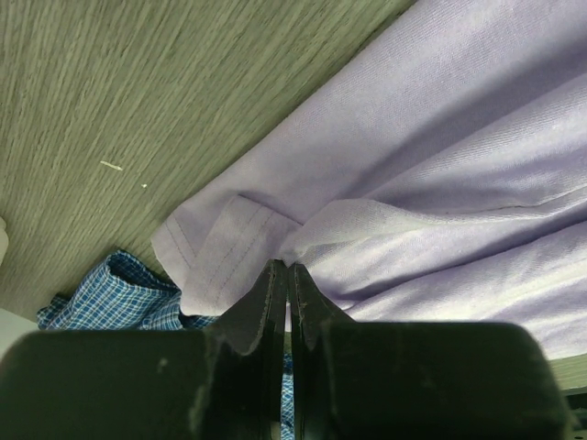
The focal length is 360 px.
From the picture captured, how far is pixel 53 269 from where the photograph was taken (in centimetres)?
25.7

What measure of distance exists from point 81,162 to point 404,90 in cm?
15.6

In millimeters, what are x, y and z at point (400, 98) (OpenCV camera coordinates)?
(39, -45, 131)

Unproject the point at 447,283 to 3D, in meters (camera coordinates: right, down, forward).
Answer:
(0.077, 0.031, 0.181)

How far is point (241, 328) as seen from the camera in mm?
77

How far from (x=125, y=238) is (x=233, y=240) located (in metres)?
0.085

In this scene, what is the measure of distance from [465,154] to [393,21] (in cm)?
5.5

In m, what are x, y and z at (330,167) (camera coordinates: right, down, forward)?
(0.016, -0.024, 0.155)

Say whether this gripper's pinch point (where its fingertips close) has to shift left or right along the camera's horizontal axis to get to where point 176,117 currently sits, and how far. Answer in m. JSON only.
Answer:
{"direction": "left", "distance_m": 0.047}

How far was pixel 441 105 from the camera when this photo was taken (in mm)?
130

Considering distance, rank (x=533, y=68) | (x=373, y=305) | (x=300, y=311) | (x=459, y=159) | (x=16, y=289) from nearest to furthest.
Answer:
(x=300, y=311), (x=533, y=68), (x=459, y=159), (x=373, y=305), (x=16, y=289)

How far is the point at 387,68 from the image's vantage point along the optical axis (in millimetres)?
124

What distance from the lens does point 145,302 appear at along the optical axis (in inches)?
9.38

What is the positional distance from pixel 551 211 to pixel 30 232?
11.30 inches

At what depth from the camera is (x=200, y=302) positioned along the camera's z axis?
7.44 inches

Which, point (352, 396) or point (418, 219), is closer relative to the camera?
point (352, 396)

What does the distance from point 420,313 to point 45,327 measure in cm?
26.5

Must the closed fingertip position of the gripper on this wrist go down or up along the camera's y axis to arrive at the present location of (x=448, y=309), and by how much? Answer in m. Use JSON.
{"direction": "down", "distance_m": 0.027}

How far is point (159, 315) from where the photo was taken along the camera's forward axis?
0.221 meters

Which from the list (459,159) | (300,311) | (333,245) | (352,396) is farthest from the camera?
(333,245)

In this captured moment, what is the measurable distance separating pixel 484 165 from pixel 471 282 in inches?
2.53

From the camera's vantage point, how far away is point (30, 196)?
0.204 meters

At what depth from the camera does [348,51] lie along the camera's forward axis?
12.4 centimetres

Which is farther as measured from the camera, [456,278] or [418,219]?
[456,278]

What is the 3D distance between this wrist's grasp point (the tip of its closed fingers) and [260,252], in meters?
0.026

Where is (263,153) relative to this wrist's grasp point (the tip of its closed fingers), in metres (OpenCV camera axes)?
(-0.010, -0.048, 0.006)

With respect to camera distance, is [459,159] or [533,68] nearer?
[533,68]
